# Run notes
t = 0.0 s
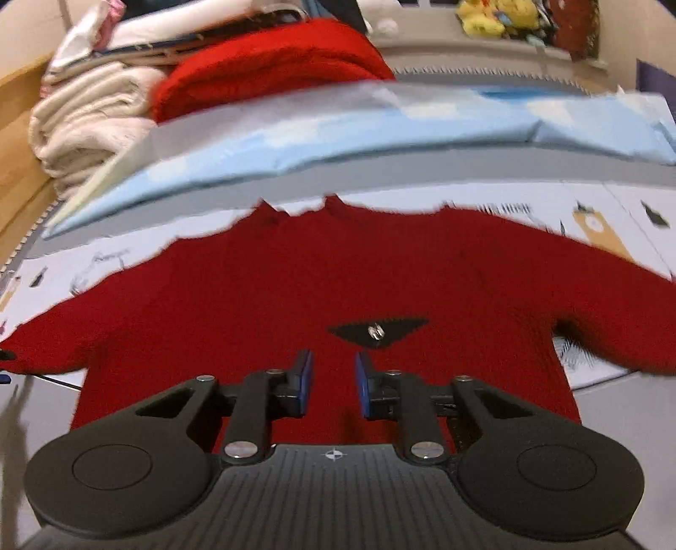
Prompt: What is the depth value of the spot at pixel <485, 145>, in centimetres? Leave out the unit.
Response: 47.9

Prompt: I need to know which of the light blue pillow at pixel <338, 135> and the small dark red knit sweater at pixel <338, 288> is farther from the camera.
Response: light blue pillow

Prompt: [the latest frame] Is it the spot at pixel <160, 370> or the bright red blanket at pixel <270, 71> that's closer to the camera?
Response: spot at pixel <160, 370>

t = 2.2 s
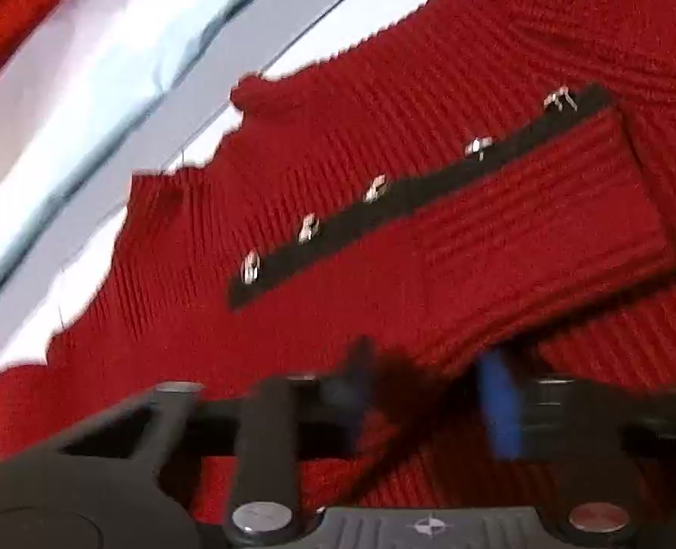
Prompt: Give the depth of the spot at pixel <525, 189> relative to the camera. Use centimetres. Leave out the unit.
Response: 15.0

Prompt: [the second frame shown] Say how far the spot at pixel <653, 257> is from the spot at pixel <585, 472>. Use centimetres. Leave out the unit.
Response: 7.5

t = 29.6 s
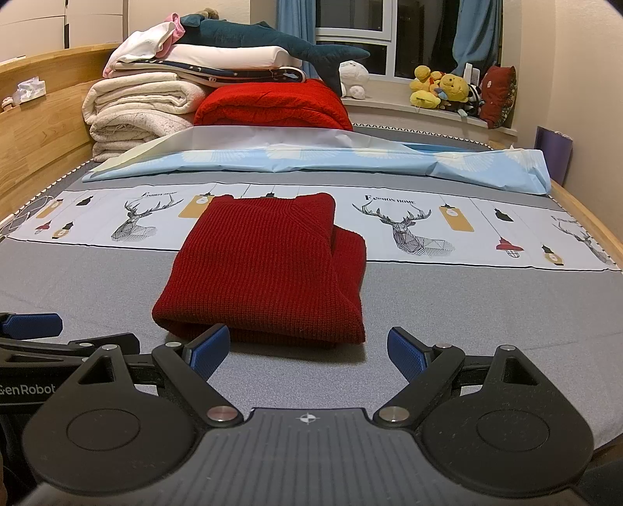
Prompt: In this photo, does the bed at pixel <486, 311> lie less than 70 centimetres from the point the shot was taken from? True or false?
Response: true

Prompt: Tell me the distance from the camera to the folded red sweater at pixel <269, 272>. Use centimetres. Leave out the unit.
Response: 33.2

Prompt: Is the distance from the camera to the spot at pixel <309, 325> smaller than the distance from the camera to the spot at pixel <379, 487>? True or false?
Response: false

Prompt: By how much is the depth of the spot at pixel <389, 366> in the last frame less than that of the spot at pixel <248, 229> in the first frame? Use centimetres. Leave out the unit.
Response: 7.3

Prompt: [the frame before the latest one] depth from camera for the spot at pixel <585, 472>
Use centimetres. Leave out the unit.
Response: 6.5

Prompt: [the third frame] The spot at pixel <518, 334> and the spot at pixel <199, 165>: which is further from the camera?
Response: spot at pixel <199, 165>

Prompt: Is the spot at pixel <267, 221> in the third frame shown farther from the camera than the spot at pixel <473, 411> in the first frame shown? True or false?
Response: true

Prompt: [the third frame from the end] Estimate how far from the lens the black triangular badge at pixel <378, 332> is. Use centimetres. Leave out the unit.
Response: 26.8

